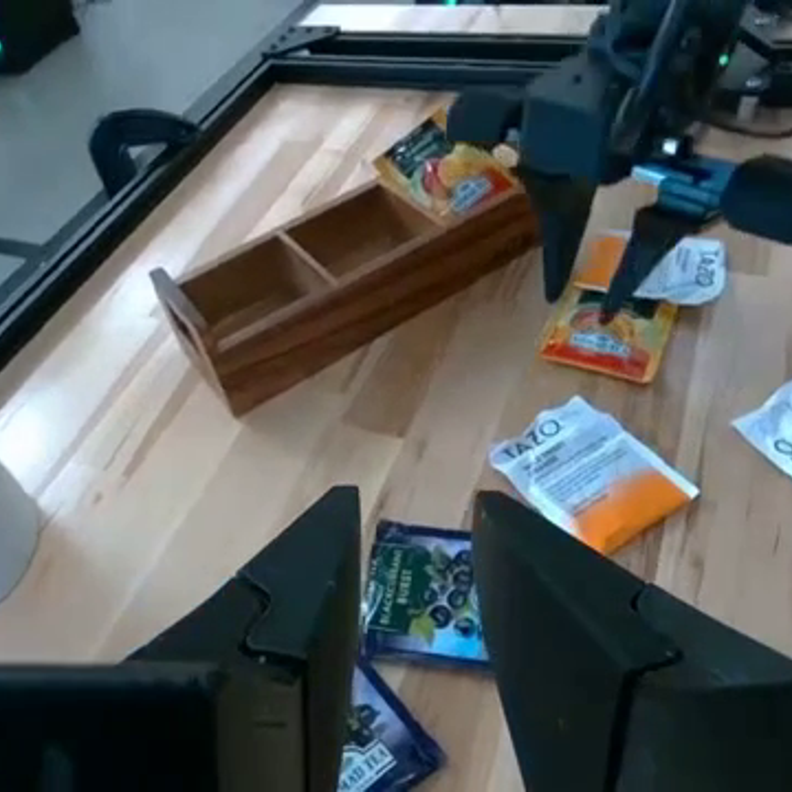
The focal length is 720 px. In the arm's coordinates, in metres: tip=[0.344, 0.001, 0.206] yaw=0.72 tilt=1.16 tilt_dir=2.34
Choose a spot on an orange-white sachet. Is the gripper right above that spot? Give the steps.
Orange-white sachet: at (590, 476)
Going straight down, the gripper lands: below the image
Offset right in the image ≈ 0.078 m
Offset up in the image ≈ 0.157 m
Image right, in the arm's axes = (cos(yaw), sin(yaw)) = (cos(0.72), sin(0.72)) = (0.752, 0.659)
Image up, in the arm's axes = (-sin(yaw), cos(yaw)) = (-0.659, 0.752)
Move = offset right × image right + offset up × image up = 0.078 × (0.752, 0.659) + 0.157 × (-0.659, 0.752) = (-0.045, 0.169) m
Goal = tip + move = (0.344, 0.001) + (-0.045, 0.169) = (0.299, 0.170) m
Distance to move = √((-0.045)² + 0.169²) = 0.175 m
Lined up (within 0.02 m)? 0.175 ≥ 0.02, so no
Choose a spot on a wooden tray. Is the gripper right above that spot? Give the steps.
Wooden tray: at (317, 287)
Going straight down, the gripper lands: below the image
Offset right in the image ≈ -0.052 m
Offset up in the image ≈ 0.277 m
Image right, in the arm's axes = (cos(yaw), sin(yaw)) = (cos(0.72), sin(0.72)) = (0.752, 0.659)
Image up, in the arm's axes = (-sin(yaw), cos(yaw)) = (-0.659, 0.752)
Move = offset right × image right + offset up × image up = -0.052 × (0.752, 0.659) + 0.277 × (-0.659, 0.752) = (-0.222, 0.174) m
Goal = tip + move = (0.344, 0.001) + (-0.222, 0.174) = (0.122, 0.175) m
Distance to move = √((-0.222)² + 0.174²) = 0.282 m
Lined up (within 0.02 m)? 0.282 ≥ 0.02, so no
